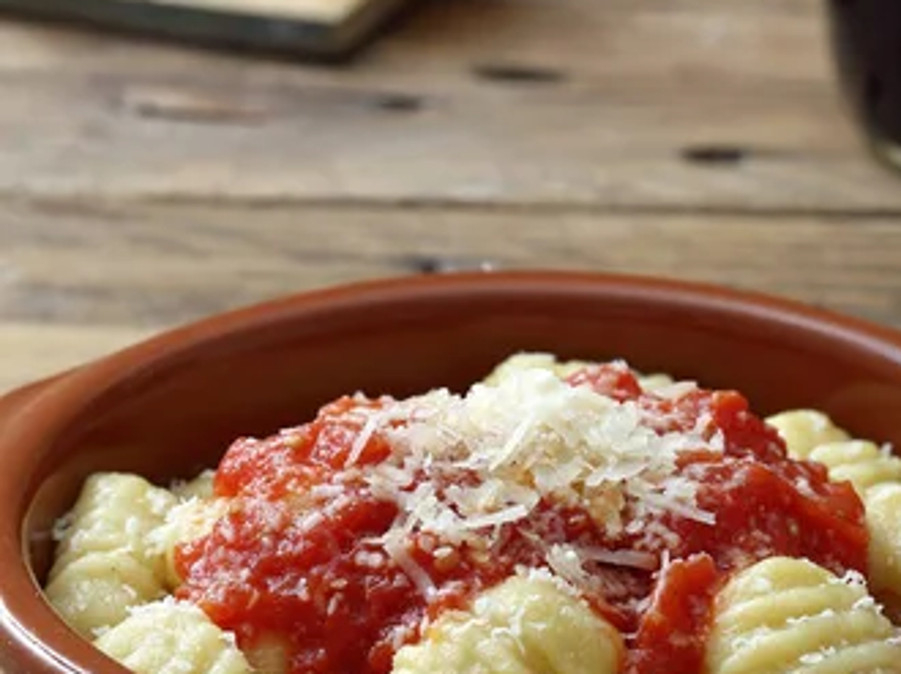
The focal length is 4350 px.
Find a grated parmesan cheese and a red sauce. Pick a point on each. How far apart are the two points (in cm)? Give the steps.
Grated parmesan cheese: at (531, 470), depth ~ 65.4 cm
Red sauce: at (391, 593), depth ~ 64.7 cm
Gap across the image ~ 2.7 cm
Depth gap = 65.4 - 64.7 = 0.7 cm
Straight-line distance = sqrt(gap across the image**2 + depth gap**2) = sqrt(2.7**2 + 0.7**2) = 2.8 cm
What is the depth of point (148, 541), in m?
0.676
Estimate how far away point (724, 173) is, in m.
0.921
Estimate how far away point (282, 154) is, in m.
0.924
